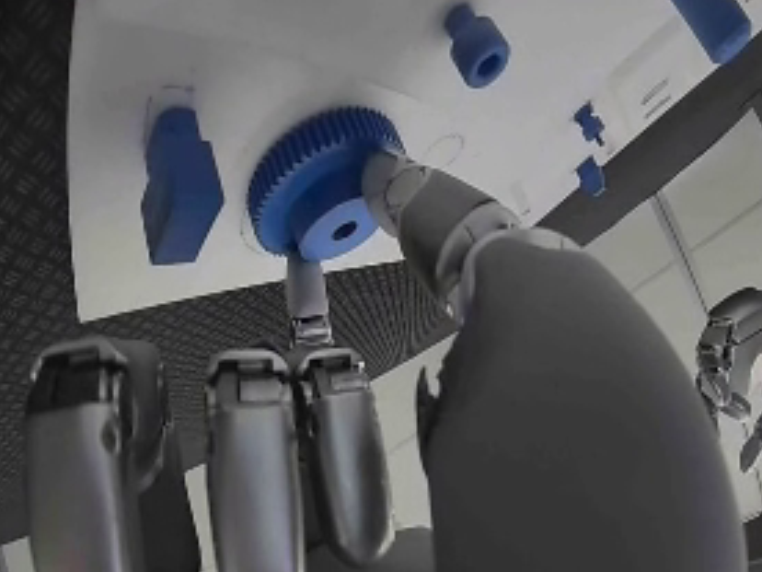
### The small blue gear is the destination. Which way should the round blue knob be pushed: left or right?
1: right
2: left
2

### Pick farther or closer: relative to the camera, which way must the round blue knob move to reach the small blue gear?
1: closer
2: farther
2

### In the camera image, is the small blue gear up or down from the round blue knob?
1: up
2: down
2

